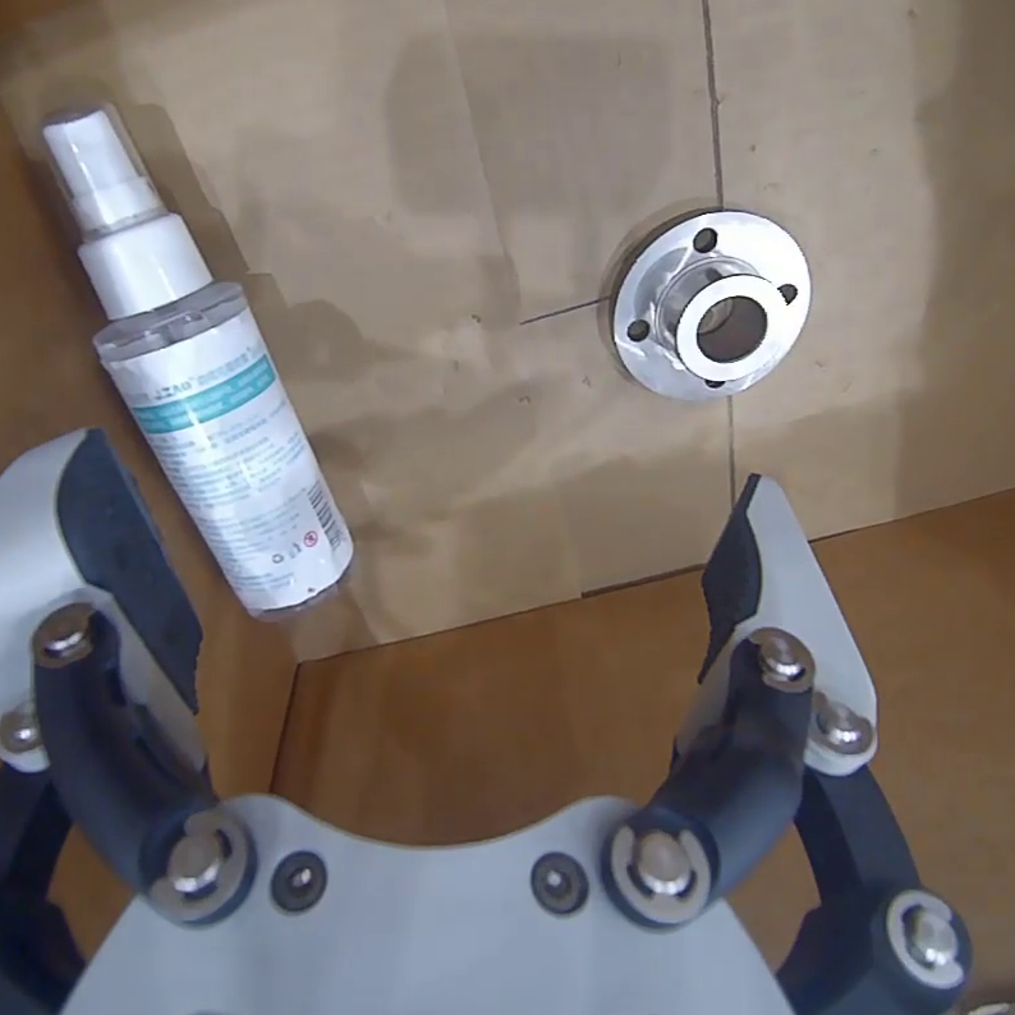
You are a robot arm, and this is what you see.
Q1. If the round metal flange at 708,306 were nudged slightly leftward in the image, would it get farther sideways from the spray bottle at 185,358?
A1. no

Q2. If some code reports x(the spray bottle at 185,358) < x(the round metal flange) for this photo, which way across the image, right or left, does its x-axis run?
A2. right

